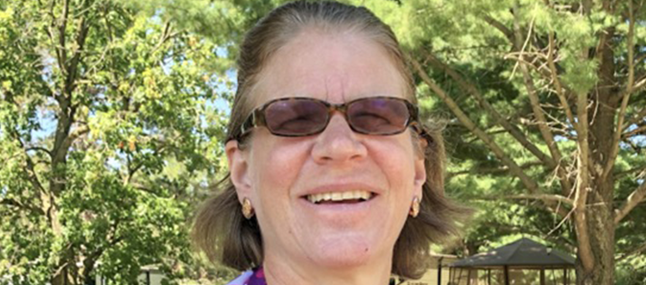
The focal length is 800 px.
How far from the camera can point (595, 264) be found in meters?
10.4

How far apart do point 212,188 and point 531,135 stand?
10774mm

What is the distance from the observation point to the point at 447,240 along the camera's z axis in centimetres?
179

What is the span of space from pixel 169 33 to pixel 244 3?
5.27 metres

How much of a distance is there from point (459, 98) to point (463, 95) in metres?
0.07

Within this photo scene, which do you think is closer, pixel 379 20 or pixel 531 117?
pixel 379 20

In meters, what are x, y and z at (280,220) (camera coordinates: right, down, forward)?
(-0.07, 0.12, 1.23)

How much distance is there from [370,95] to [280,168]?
0.65ft

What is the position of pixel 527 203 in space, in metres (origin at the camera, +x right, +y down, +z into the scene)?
(2.80, 0.84, 10.90)

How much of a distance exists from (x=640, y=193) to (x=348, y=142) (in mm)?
9833

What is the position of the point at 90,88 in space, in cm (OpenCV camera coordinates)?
(-434, -100, 1488)

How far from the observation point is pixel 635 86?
9531 mm

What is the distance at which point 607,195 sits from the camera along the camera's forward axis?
410 inches

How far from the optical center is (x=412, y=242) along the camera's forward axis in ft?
5.62

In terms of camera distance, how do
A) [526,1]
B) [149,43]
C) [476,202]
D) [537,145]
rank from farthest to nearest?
[149,43]
[537,145]
[476,202]
[526,1]

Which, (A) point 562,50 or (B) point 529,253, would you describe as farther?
(B) point 529,253

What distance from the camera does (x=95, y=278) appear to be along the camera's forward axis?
626 inches

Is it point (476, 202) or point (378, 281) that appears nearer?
point (378, 281)

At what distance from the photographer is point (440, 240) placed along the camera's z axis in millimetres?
1770

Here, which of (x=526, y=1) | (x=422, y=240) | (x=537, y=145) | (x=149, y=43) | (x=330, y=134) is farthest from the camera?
(x=149, y=43)

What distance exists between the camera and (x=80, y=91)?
1470cm

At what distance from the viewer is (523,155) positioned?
11.7 metres

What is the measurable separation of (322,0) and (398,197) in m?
0.41
